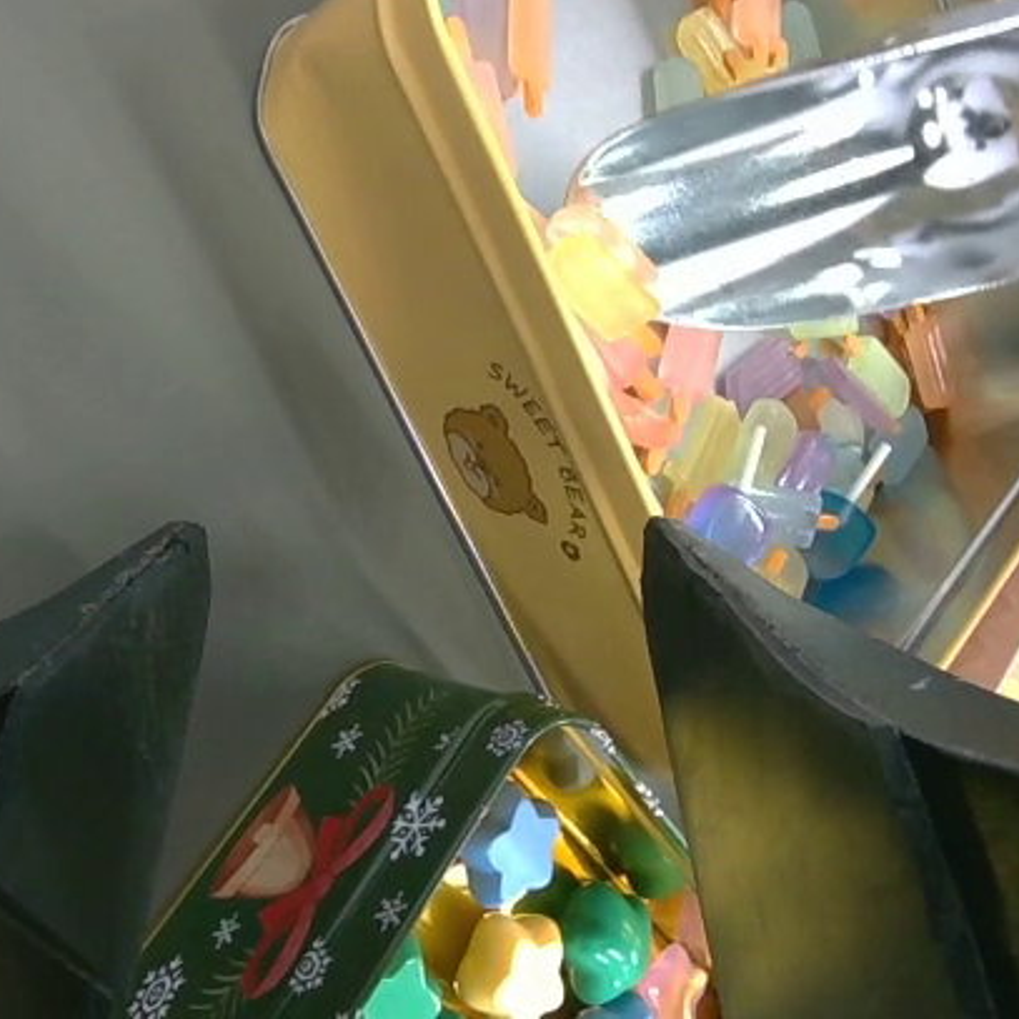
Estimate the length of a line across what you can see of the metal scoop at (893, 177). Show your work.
Actual span ≈ 5.5 cm
Edges: (852, 60), (937, 298)
Apparent span = √((937 − 852)² + (298 − 60)²) = 253 px
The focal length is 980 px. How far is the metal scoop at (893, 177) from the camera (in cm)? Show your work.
Distance from the camera = focal length × actual span / apparent span = 980 × 5.5 / 253 = 21.3 cm
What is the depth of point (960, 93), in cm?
19.4
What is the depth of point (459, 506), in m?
0.20
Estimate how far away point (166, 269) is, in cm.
17.4
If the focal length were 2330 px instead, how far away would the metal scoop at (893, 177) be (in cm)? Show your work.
Distance from the camera = focal length × actual span / apparent span = 2330 × 5.5 / 253 = 50.7 cm
